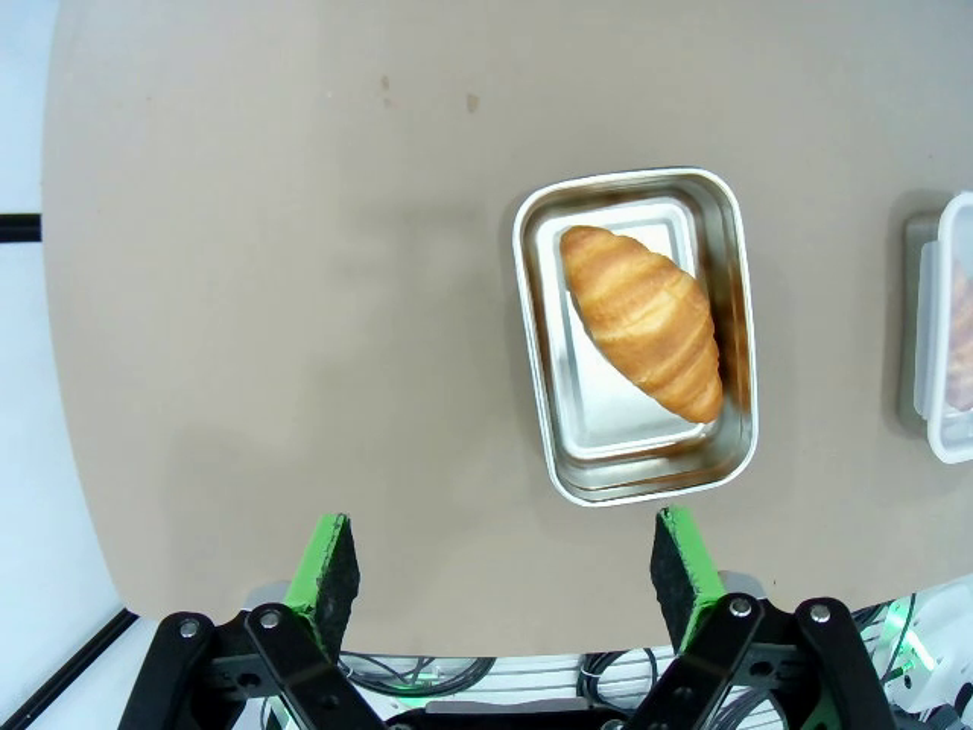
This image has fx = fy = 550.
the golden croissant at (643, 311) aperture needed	67mm.
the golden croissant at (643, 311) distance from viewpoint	292mm.
